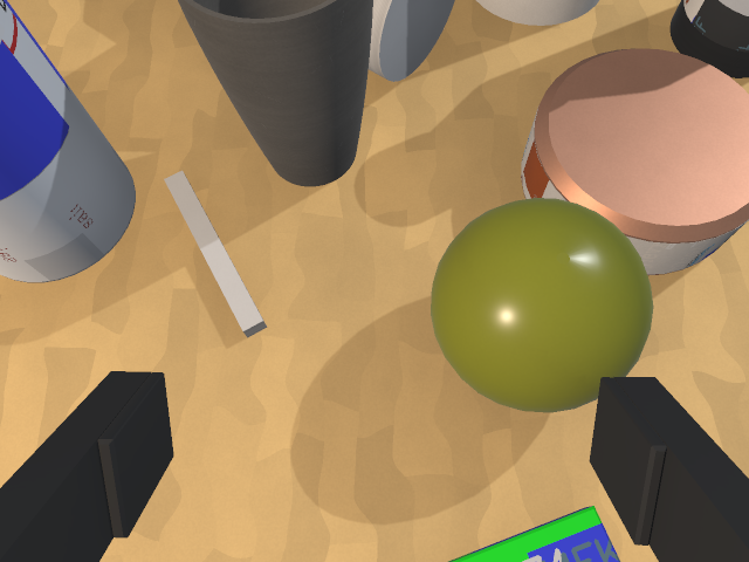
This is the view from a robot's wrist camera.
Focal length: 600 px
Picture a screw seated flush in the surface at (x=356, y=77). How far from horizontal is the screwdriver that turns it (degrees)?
6°
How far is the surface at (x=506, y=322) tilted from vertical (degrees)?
53°
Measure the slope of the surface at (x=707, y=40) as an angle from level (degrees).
89°
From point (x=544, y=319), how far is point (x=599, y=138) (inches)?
3.5 inches
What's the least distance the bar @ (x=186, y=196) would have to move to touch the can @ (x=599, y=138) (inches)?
4.4 inches
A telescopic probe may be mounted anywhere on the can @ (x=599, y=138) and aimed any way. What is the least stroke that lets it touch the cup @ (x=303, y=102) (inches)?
2.5 inches
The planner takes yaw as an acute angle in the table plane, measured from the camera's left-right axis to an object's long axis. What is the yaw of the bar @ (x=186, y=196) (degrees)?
60°
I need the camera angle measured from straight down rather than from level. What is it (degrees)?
24°
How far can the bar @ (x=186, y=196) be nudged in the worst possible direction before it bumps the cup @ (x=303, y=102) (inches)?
1.3 inches
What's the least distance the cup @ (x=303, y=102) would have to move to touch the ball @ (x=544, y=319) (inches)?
2.3 inches
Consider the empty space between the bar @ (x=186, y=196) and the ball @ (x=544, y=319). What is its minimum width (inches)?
2.5 inches
